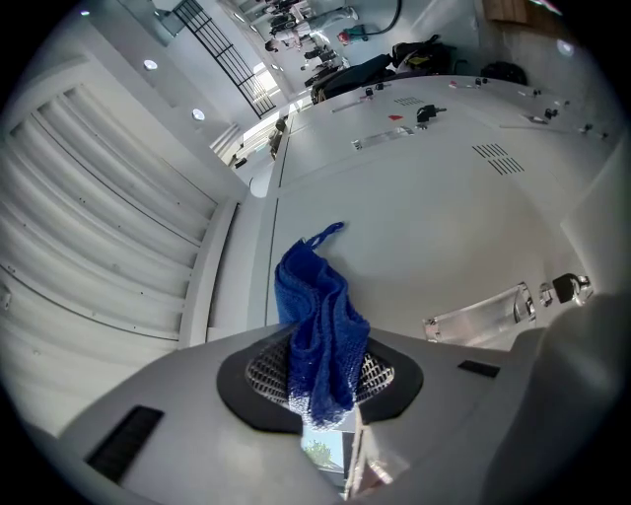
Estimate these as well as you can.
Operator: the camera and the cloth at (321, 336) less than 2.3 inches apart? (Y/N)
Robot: N
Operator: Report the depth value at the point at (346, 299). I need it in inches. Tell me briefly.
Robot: The z-distance from the camera to the point at (346, 299) is 4.3 inches.
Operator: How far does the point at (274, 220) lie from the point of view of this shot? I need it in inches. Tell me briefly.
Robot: From the viewpoint of this photo, the point at (274, 220) is 8.5 inches away.
